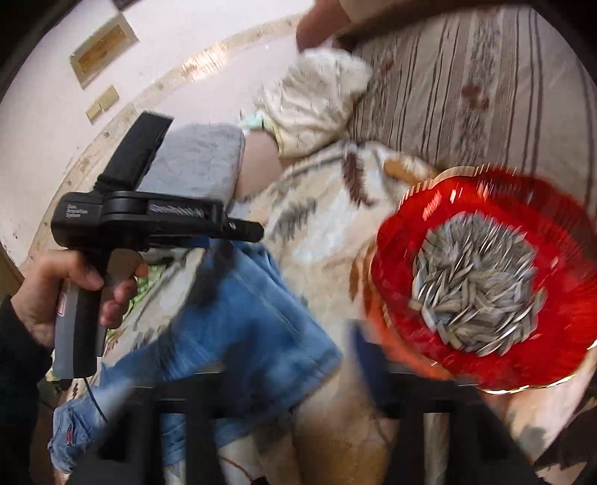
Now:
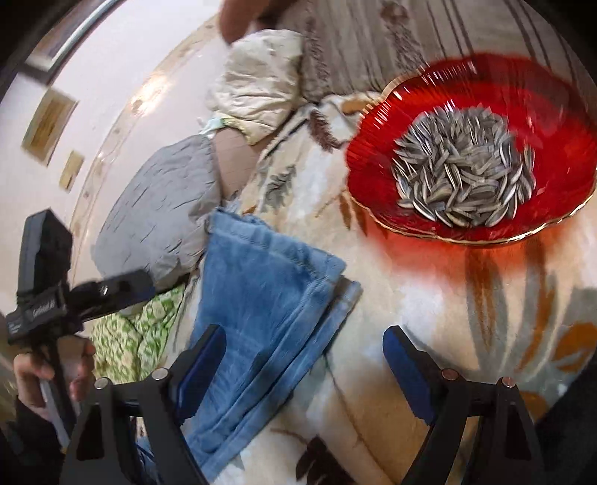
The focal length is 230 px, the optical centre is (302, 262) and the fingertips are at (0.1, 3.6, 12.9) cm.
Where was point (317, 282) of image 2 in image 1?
[302, 354]
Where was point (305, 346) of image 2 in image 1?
[273, 400]
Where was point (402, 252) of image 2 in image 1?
[394, 349]
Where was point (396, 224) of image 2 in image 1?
[398, 322]
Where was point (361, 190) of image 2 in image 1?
[379, 272]
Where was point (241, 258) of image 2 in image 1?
[232, 292]
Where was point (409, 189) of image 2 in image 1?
[422, 290]
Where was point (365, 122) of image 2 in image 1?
[406, 201]
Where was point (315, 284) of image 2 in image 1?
[299, 356]
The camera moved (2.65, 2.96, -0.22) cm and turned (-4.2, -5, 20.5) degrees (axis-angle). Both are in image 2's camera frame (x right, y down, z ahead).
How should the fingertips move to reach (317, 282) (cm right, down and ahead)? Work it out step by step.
In image 1: (302, 354)
Lens distortion: too large to triangulate
Estimated depth ≈ 14.9 cm
Right of the camera = (x - centre x) · depth / focal length = (317 - 302) · 14.9 / 230 = 1.0 cm
Down from the camera = (y - centre y) · depth / focal length = (282 - 262) · 14.9 / 230 = 1.3 cm
From the fingertips = (right, down, depth) - fingertips = (1.0, 1.3, 14.9) - (0.1, 3.6, 12.9) = (0.9, -2.3, 2.0) cm
Would closing now pinch that exact spot? no
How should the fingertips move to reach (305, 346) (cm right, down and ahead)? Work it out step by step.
In image 1: (273, 400)
Lens distortion: too large to triangulate
Estimated depth ≈ 15.9 cm
Right of the camera ≈ 0.2 cm
Down from the camera ≈ 6.0 cm
From the fingertips = (right, down, depth) - fingertips = (0.2, 6.0, 15.9) - (0.1, 3.6, 12.9) = (0.1, 2.4, 3.0) cm
Would closing now pinch that exact spot? no
